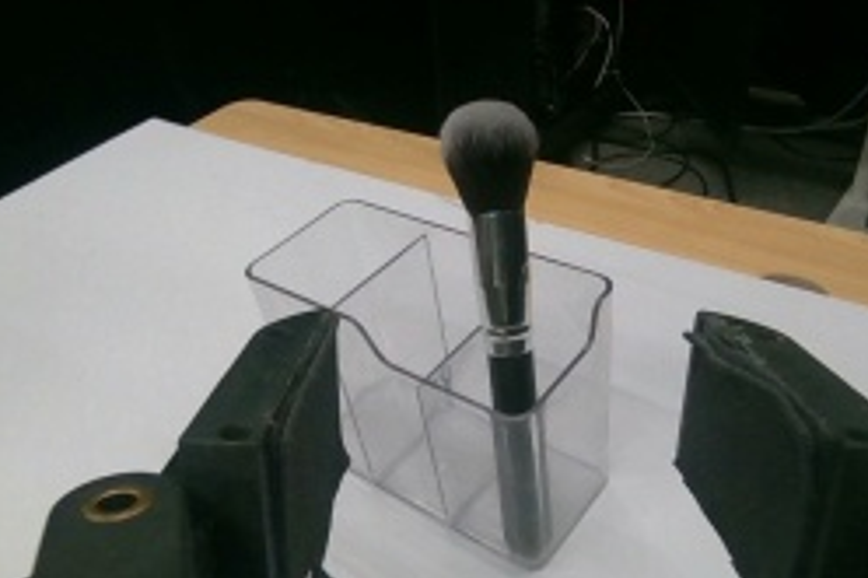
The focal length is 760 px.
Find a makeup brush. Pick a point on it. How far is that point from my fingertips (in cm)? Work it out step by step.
Where the fingertips would meet: at (514, 397), depth ≈ 11.2 cm
Makeup brush: at (488, 134), depth ≈ 24.8 cm
Ahead = object depth - fingertip depth = 24.8 - 11.2 = 13.6 cm
Right of the fingertips ≈ 0.2 cm
Down from the fingertips ≈ -7.7 cm
Straight-line distance = √(ahead² + right² + down²) = √(13.6² + 0.2² + (-7.7)²) = 15.6 cm
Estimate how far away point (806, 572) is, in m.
0.078
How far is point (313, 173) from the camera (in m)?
0.561
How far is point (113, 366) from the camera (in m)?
0.420
